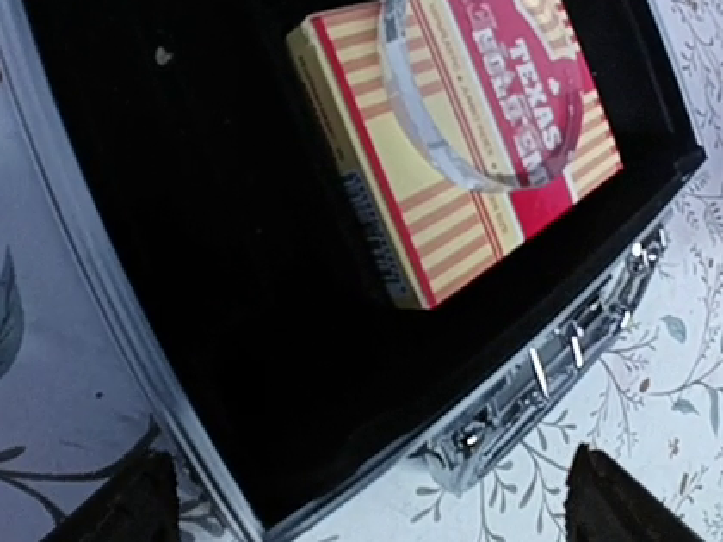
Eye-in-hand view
How far is the red card pack located at (395, 227) beyond where the jaws currently end, along the gripper axis?
A. 5.7 cm
B. 4.1 cm
C. 8.1 cm
D. 11.4 cm
B. 4.1 cm
How far should the hand move laterally to line up with the red card pack located at (395, 227) in centimetres?
0.5 cm right
